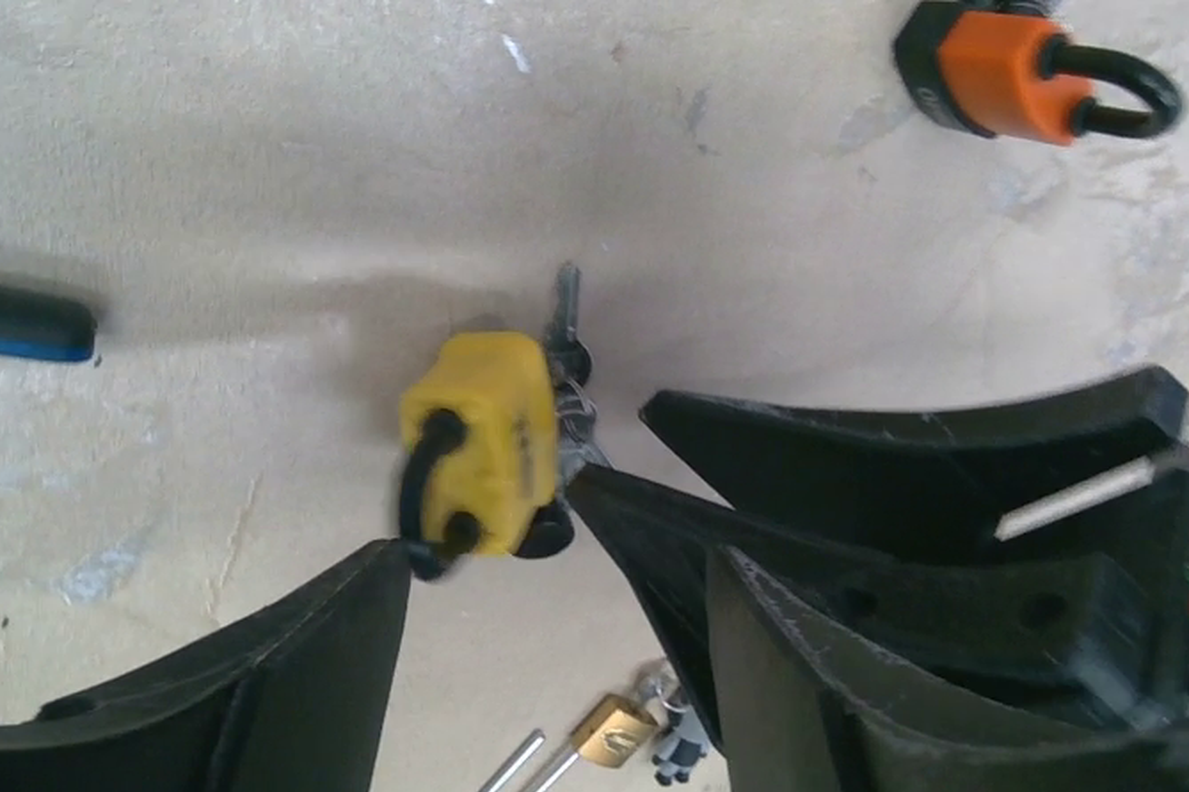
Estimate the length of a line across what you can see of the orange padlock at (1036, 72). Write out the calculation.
Real size ≈ 6.6 cm
Opposite edges: (898, 72), (1161, 72)
Size in pixels = 1161 − 898 = 263 px
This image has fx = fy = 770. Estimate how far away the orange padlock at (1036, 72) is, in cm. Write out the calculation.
Depth = focal length × real size ÷ size in pixels = 770 × 6.6 ÷ 263 = 19.3 cm
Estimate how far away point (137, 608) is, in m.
0.20
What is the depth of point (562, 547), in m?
0.24
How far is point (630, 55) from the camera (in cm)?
18.6
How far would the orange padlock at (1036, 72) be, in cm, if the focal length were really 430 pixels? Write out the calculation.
Depth = focal length × real size ÷ size in pixels = 430 × 6.6 ÷ 263 = 10.8 cm
